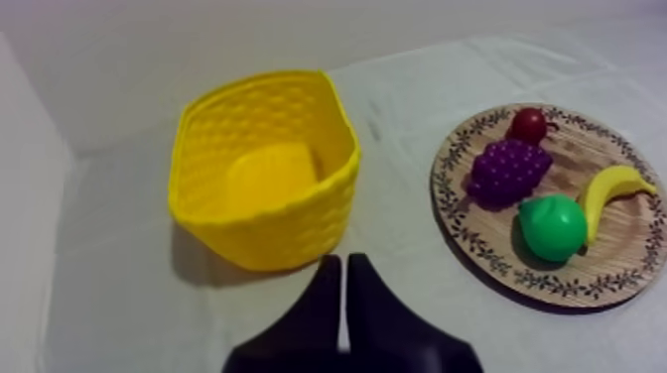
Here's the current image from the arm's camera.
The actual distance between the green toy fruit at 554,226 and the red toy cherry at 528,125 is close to 17.7 cm.
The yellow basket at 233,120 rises 11.6 cm from the work surface.
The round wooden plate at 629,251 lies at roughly 33.7 cm from the camera.
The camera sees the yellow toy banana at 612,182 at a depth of 37.0 cm.
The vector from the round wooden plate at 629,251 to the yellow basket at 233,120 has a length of 52.8 cm.
